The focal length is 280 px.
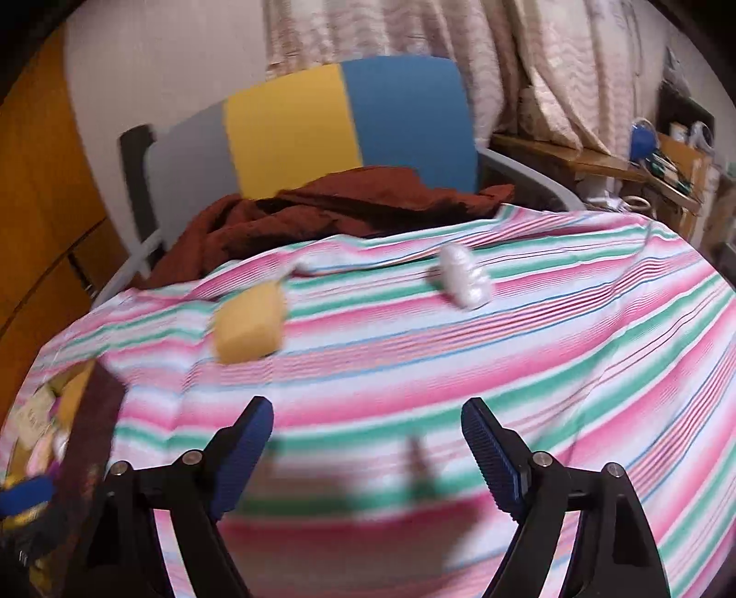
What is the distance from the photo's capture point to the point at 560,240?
0.29m

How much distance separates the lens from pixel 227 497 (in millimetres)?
65

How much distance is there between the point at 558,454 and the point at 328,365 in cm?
17.9

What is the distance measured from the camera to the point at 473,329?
0.22 meters

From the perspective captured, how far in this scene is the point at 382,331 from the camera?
0.24 meters

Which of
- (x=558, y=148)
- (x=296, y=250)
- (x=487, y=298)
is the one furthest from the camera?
(x=558, y=148)

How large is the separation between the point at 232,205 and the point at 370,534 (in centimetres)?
59.3

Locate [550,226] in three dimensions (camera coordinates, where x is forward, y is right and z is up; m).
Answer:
(0.295, 0.238, 0.124)

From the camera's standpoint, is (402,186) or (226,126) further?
(226,126)

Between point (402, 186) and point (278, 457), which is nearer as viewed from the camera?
point (278, 457)

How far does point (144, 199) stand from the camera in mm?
780

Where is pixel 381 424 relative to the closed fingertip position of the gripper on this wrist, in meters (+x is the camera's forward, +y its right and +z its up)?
(0.047, 0.009, -0.030)

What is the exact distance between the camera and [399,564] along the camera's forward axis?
0.11 m

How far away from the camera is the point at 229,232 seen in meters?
0.43

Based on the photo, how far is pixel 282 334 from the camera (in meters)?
0.23

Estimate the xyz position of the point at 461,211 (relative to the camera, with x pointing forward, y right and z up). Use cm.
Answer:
(40.5, 15.0, 17.4)

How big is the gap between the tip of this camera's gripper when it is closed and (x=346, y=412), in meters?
0.06

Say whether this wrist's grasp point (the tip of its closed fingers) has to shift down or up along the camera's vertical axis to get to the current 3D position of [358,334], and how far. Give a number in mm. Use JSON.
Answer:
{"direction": "up", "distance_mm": 26}

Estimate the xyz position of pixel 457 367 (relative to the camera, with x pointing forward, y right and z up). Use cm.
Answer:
(19.9, 6.7, -3.3)

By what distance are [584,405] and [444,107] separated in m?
0.87

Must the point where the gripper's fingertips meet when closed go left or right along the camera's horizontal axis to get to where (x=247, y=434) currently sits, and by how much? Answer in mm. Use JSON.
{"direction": "left", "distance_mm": 42}

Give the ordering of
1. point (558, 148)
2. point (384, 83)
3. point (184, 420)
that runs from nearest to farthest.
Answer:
point (184, 420)
point (384, 83)
point (558, 148)

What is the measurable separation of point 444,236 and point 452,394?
0.21 meters

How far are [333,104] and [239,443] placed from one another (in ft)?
2.86

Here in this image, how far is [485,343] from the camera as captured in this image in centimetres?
21.1

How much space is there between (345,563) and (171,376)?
0.779 feet

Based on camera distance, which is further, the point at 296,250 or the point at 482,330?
the point at 296,250
